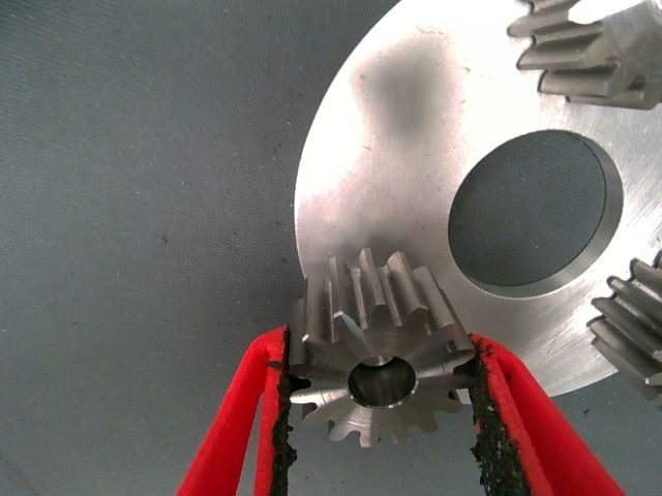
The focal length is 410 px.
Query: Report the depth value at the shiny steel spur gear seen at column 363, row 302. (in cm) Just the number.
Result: 8.6
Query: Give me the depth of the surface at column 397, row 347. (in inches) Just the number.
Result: 3.3
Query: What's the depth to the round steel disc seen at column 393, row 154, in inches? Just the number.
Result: 4.2
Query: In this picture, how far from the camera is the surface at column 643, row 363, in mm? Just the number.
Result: 113
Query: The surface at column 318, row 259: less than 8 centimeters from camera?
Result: no
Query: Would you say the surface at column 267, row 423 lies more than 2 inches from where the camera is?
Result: yes
